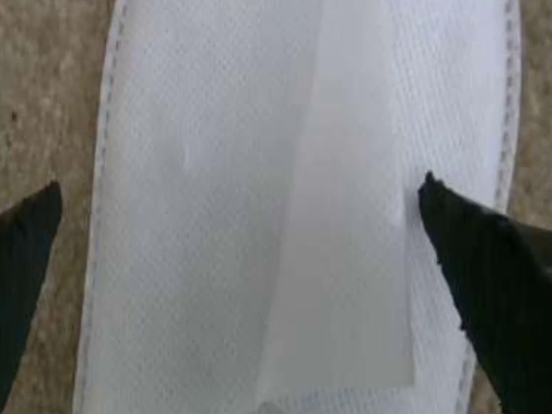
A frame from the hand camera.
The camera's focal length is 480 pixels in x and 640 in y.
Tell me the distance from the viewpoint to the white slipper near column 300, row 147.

13.3 cm.

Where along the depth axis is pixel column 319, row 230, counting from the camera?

Maybe 13.1 cm.

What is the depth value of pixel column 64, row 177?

Depth: 12.9 cm.

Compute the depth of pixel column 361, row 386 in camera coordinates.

About 13.0 cm.

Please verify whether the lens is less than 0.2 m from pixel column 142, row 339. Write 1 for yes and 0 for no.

1

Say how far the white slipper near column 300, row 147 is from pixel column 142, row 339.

That's roughly 5.8 cm.

